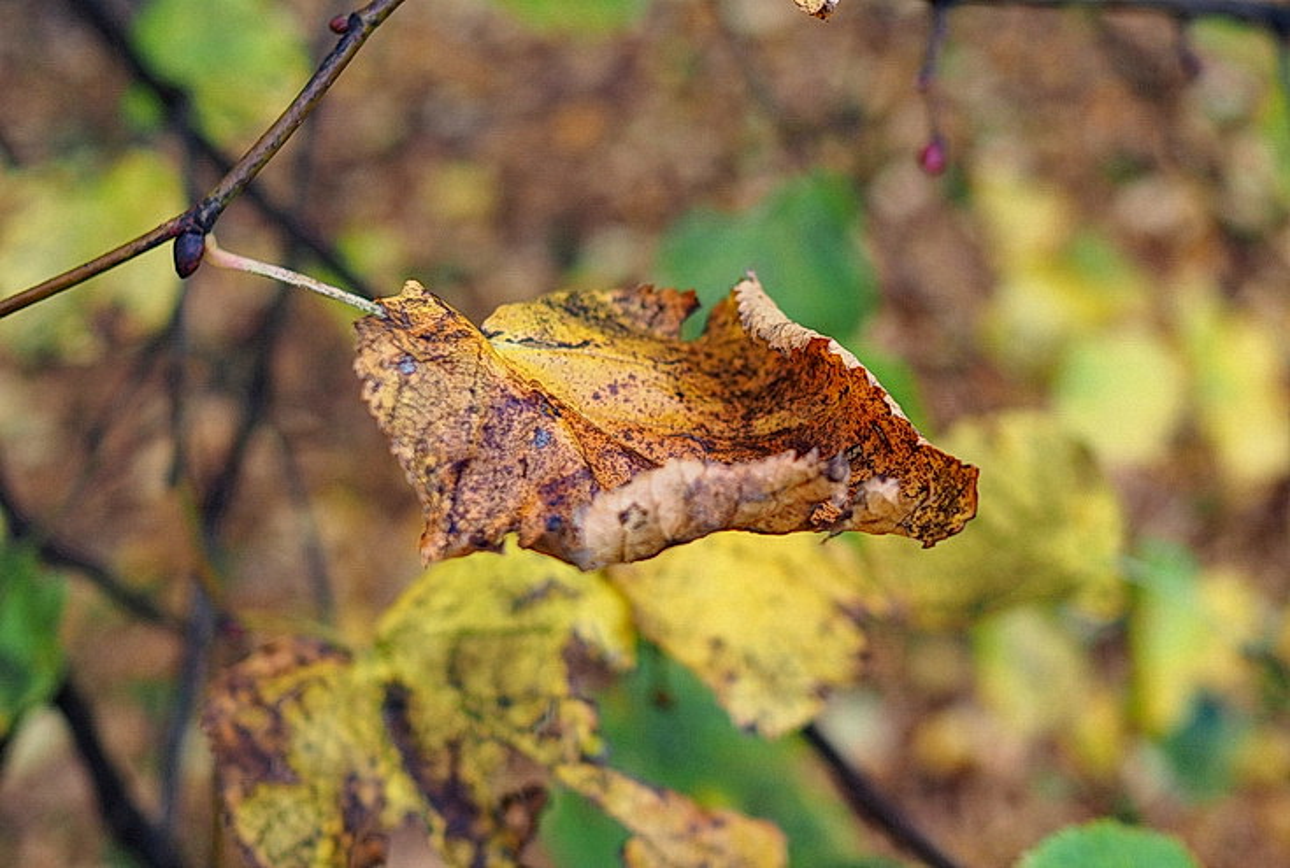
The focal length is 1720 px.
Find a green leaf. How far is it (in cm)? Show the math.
Position in the image: (781, 253)
Edges: (662, 242), (867, 260)
Size in the image = √((867 - 662)² + (260 - 242)²) = 206 px
Real size ≈ 3.9 cm
Distance from the camera = focal length · real size / size in the image = 1720 · 3.9 / 206 = 32.6 cm
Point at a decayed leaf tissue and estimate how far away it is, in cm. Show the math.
Position in the image: (645, 428)
Edges: (365, 397), (971, 470)
Size in the image = √((971 - 365)² + (470 - 397)²) = 610 px
Real size ≈ 6.6 cm
Distance from the camera = focal length · real size / size in the image = 1720 · 6.6 / 610 = 18.6 cm
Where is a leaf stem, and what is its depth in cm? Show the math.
Position in the image: (286, 277)
Edges: (206, 248), (385, 314)
Size in the image = √((385 - 206)² + (314 - 248)²) = 191 px
Real size ≈ 2.1 cm
Distance from the camera = focal length · real size / size in the image = 1720 · 2.1 / 191 = 18.9 cm
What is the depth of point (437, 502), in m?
0.182
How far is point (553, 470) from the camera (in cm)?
18.4
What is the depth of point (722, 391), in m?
0.196
